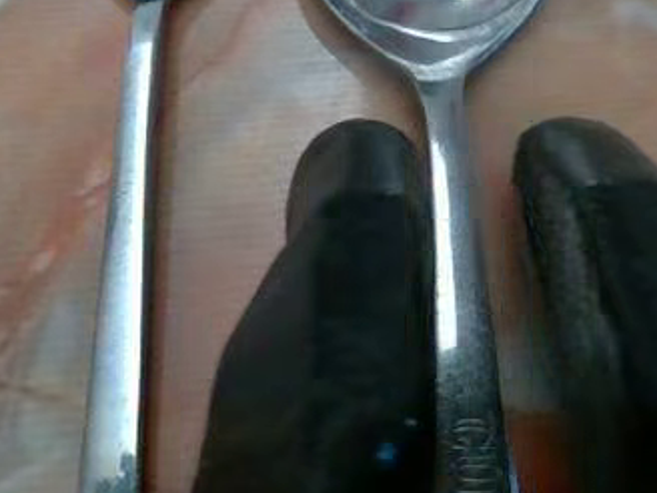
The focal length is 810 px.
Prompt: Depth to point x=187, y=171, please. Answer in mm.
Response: 111 millimeters

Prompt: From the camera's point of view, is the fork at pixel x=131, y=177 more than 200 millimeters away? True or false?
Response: false

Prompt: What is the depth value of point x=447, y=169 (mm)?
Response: 110 millimeters

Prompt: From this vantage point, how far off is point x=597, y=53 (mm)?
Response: 116 millimeters

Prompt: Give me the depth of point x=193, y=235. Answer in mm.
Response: 108 millimeters

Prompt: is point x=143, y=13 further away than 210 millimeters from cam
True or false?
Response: false

